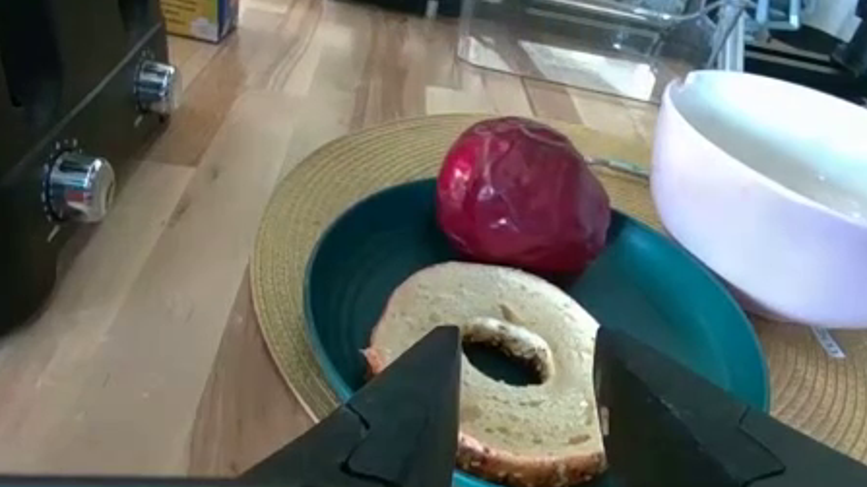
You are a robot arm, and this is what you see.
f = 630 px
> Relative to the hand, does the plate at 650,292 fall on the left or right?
Right.
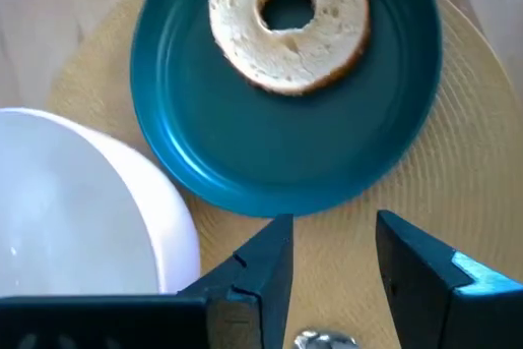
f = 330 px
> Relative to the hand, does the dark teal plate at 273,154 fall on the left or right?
Left.
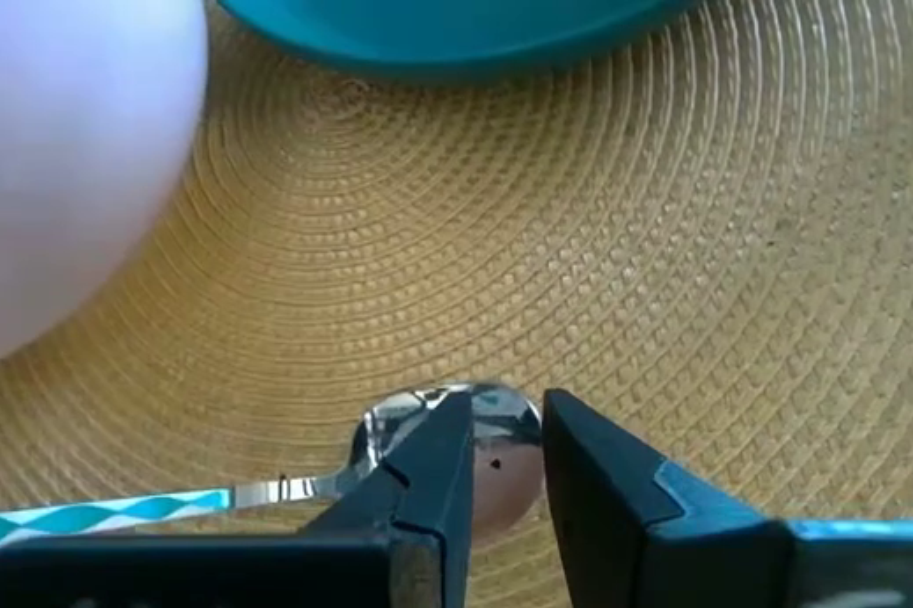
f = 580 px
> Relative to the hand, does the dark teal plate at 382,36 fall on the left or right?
Left.
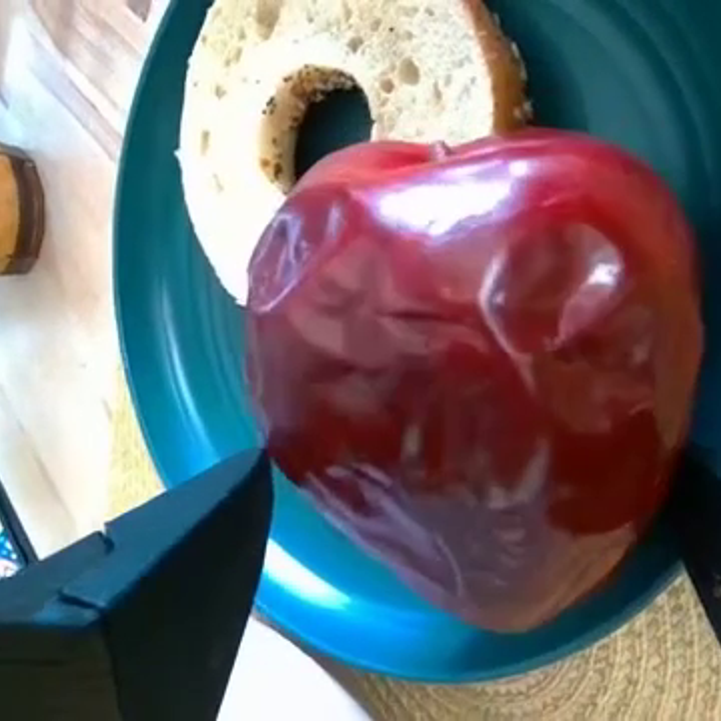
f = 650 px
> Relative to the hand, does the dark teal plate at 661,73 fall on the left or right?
Right.
